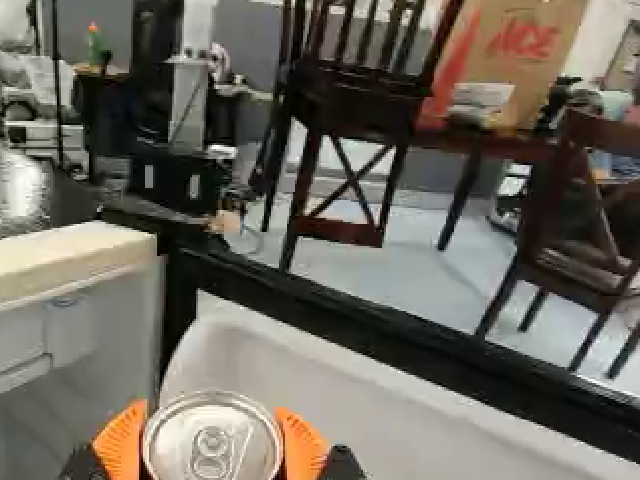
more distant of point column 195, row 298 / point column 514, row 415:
Point column 195, row 298.
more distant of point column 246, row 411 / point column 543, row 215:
Point column 543, row 215.
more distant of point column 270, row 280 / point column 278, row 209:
Point column 278, row 209.
